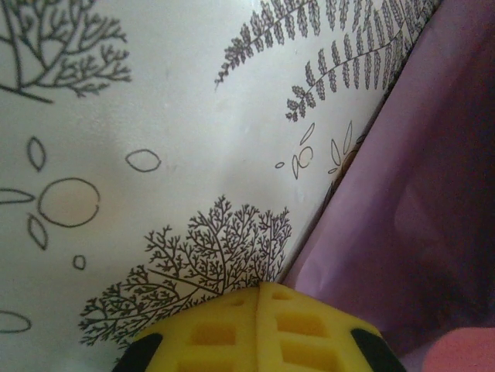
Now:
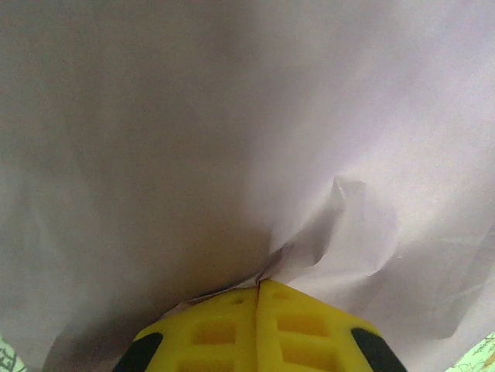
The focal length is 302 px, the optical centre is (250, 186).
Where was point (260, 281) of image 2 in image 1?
on the gripper
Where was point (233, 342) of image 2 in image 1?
on the gripper
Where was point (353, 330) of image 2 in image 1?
on the gripper
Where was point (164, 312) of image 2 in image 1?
on the gripper
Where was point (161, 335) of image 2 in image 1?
on the gripper
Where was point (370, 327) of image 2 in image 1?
on the gripper
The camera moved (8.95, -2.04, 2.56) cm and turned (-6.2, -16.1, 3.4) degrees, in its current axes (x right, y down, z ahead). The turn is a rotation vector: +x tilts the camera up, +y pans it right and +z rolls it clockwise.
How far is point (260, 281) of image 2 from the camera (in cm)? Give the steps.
Match in image 1: it moves with the camera, so can't triangulate
Depth ≈ 8.9 cm
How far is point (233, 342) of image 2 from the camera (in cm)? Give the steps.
Match in image 1: it moves with the camera, so can't triangulate
Depth ≈ 6.1 cm
